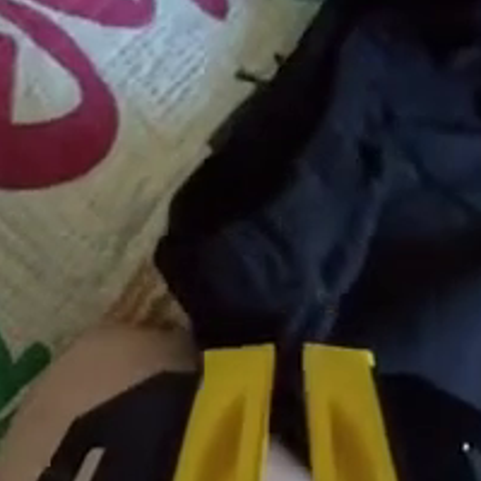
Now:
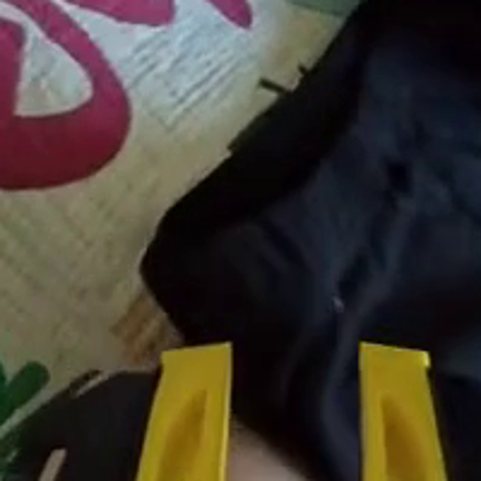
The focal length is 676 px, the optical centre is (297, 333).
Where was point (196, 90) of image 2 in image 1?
[176, 88]
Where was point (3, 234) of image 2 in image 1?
[4, 230]
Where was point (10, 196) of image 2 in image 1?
[9, 196]
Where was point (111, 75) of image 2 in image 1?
[98, 80]
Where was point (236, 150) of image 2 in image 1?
[216, 146]
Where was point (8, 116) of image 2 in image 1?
[4, 123]
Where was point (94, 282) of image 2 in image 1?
[89, 272]
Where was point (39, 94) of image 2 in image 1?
[33, 102]
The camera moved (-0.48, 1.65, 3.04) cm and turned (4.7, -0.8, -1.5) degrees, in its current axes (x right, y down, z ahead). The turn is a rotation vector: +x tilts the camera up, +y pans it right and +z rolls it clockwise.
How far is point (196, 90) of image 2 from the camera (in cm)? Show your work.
Match in image 1: (176, 88)
Lens distortion: too large to triangulate
Depth ≈ 32.3 cm
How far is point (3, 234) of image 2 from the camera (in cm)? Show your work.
Match in image 1: (4, 230)
Lens distortion: too large to triangulate
Depth ≈ 28.5 cm
